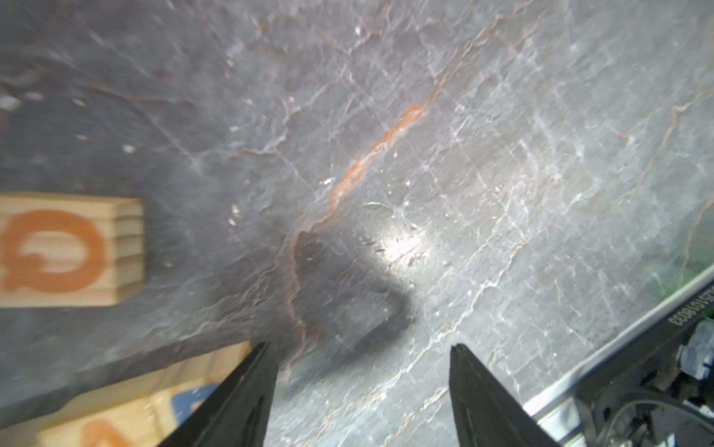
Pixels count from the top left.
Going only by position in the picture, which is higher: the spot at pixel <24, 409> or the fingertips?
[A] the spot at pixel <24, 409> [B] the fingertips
[B] the fingertips
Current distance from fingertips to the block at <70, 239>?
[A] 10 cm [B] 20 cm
[A] 10 cm
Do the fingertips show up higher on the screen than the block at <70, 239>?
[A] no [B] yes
[A] no
